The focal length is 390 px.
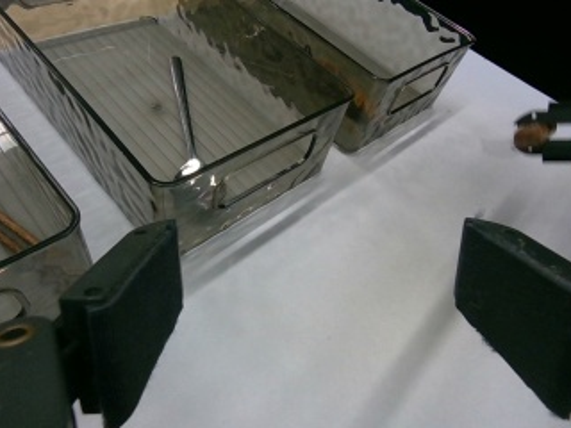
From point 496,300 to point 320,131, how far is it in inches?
7.55

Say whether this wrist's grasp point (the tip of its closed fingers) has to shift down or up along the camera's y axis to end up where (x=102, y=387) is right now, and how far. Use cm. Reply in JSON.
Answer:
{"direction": "down", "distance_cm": 2.3}

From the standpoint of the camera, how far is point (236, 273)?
250mm

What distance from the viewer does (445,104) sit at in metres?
0.420

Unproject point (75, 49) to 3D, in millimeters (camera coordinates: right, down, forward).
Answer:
(-189, -149, 349)

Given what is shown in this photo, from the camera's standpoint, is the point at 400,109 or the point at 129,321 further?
the point at 400,109

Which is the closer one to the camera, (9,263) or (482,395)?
(9,263)

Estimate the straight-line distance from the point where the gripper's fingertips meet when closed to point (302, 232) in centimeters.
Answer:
16.6

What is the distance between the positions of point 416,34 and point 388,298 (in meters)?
0.284

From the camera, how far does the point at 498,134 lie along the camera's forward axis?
407 mm

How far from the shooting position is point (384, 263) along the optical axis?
0.278 m

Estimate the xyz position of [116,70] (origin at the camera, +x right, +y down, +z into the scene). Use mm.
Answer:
(-149, -127, 342)

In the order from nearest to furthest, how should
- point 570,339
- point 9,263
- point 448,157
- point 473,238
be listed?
point 570,339 < point 473,238 < point 9,263 < point 448,157

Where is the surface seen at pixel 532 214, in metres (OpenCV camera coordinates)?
(0.220, 0.001, 0.341)

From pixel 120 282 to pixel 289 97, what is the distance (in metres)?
0.266

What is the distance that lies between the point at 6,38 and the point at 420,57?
36.1 cm

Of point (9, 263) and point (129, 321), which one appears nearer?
point (129, 321)

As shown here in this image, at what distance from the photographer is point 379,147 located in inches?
13.95

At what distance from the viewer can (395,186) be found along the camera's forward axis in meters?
0.328

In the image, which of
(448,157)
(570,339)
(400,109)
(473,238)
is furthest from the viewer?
(448,157)

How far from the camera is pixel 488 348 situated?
0.253 meters

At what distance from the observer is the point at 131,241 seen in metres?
0.085

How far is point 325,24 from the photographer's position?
1.532 ft

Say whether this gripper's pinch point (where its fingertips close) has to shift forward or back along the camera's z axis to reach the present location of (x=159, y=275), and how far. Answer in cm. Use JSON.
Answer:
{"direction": "back", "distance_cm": 2.9}

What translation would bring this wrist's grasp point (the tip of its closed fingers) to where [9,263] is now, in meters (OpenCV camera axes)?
(-0.117, 0.011, 0.036)

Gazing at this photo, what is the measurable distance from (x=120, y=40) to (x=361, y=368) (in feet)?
1.173

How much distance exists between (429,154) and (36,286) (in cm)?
32.4
